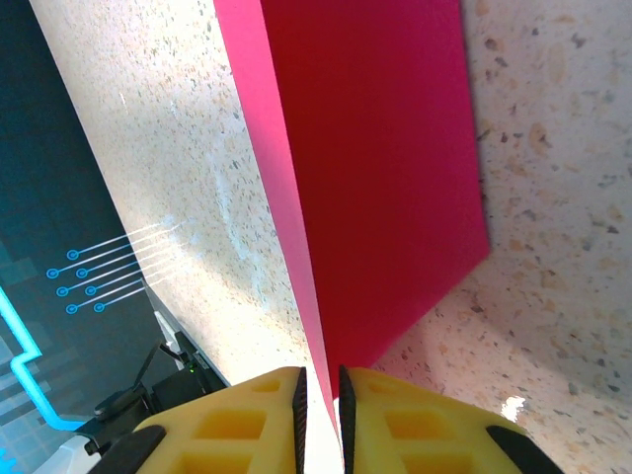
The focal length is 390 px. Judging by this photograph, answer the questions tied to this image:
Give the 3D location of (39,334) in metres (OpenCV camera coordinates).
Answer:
(-0.483, 0.162, 0.663)

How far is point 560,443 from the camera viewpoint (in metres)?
0.10

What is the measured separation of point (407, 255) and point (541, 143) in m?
0.03

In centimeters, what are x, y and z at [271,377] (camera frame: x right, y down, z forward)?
(-1.0, 2.9, 8.2)

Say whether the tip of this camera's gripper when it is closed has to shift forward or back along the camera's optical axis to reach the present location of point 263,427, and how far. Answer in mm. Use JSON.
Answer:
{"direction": "back", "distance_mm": 29}

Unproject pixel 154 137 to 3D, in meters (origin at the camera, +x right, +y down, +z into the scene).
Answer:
(-0.120, -0.076, 0.283)

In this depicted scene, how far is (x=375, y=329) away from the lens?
0.08m

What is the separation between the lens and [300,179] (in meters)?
0.07

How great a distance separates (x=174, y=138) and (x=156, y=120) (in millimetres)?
30

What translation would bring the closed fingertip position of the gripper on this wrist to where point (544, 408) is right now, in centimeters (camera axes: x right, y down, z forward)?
(5.5, 0.7, 0.1)

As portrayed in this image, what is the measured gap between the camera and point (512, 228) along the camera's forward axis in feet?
0.27

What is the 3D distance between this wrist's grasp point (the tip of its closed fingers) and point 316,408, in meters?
0.15

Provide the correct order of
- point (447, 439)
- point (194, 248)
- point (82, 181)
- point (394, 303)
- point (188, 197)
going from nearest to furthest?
point (447, 439) → point (394, 303) → point (188, 197) → point (194, 248) → point (82, 181)

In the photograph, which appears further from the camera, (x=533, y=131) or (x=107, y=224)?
(x=107, y=224)

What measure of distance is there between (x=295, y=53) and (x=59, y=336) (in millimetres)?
795

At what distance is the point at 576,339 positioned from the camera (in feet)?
0.27

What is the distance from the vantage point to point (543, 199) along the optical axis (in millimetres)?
75

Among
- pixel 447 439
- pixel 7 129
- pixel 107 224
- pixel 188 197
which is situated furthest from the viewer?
pixel 107 224

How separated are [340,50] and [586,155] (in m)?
0.05

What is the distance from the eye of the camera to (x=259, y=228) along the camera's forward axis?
0.630 ft

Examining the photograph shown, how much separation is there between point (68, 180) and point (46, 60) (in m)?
0.18

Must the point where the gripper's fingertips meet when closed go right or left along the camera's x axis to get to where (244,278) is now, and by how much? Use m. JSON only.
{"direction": "left", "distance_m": 0.047}

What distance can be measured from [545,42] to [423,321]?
0.08 meters

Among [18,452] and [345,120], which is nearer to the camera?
[345,120]

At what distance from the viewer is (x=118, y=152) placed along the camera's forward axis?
42.6cm

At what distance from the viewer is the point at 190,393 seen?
46.7 centimetres

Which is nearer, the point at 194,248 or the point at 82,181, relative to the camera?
the point at 194,248
